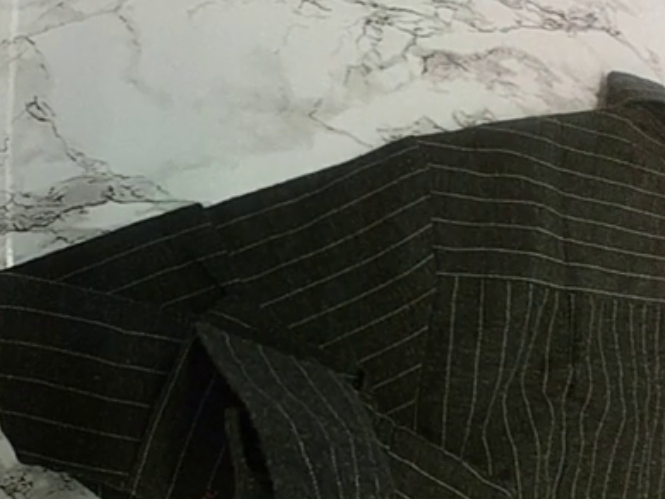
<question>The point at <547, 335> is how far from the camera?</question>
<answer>The depth is 0.242 m.</answer>
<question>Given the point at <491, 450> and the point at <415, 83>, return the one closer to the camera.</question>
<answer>The point at <491, 450> is in front.</answer>
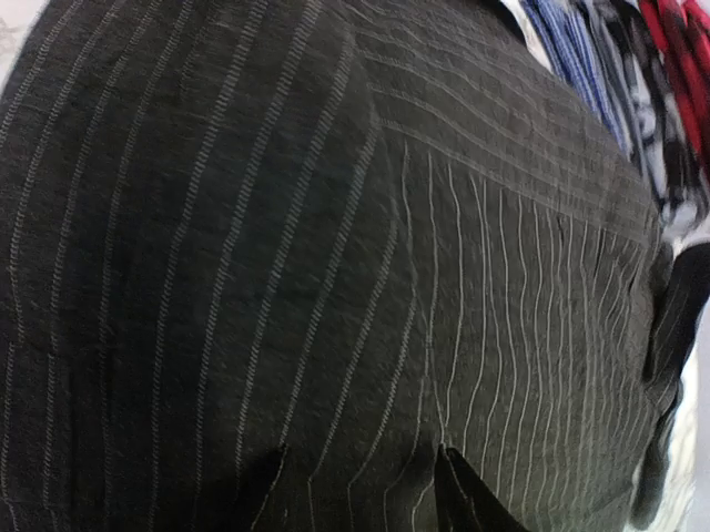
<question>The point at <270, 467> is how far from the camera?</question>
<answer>The depth is 0.080 m.</answer>
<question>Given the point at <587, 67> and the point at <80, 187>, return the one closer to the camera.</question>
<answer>The point at <80, 187> is in front.</answer>
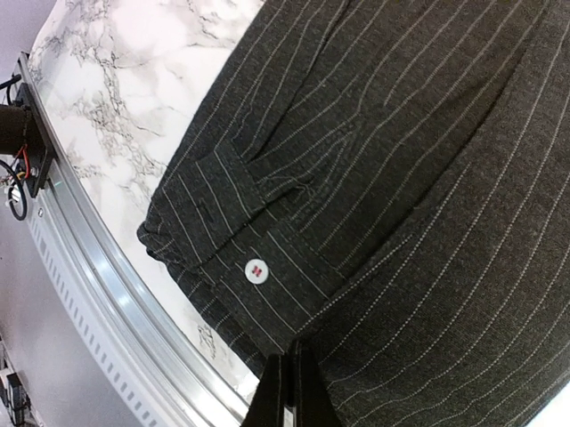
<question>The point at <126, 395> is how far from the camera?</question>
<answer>The depth is 0.216 m.</answer>
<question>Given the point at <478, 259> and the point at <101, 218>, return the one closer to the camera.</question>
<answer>The point at <478, 259> is in front.</answer>
